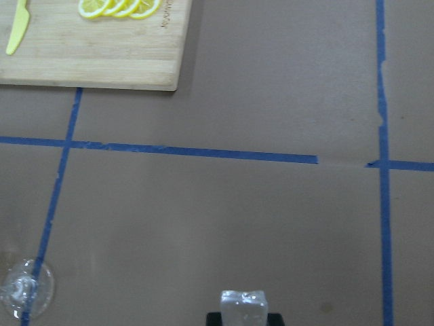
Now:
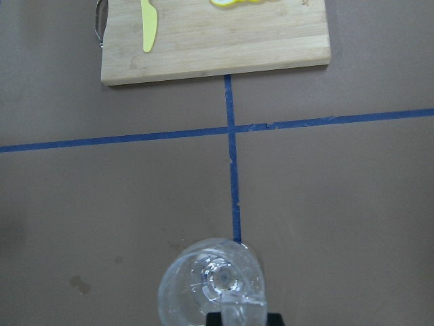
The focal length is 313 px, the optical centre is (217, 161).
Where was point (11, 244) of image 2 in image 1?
out of view
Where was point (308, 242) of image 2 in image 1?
[103, 273]
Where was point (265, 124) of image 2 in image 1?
[100, 143]
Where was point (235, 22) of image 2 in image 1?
[96, 36]
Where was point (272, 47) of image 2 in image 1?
[121, 66]
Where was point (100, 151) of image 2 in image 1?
out of view
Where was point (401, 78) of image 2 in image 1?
[240, 116]
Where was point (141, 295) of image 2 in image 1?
out of view
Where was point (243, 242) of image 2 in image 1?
[44, 262]
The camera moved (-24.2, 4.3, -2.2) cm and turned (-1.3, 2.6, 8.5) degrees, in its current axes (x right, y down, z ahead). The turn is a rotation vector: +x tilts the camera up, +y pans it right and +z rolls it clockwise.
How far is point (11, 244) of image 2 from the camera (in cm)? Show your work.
Match in image 1: out of view, so can't triangulate
Estimated depth ≈ 44.0 cm
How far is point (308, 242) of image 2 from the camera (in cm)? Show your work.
Match in image 1: (103, 273)
Lens distortion: small
Corrected for the turn = (103, 273) rotated by (1.3, -2.6, -8.5) degrees = (105, 284)
Shift in x = 105 − 308 = -203 px
Pixels from centre = 105 − 217 = -112 px
Depth = (focal length × move right − pixels from centre × move ahead) / shift = (313 × (-24.2) − (-112) × (-2.2)) / (-203) = (-7574.6 − 246.4) / (-203) = -7821 / (-203) = 38.5 cm
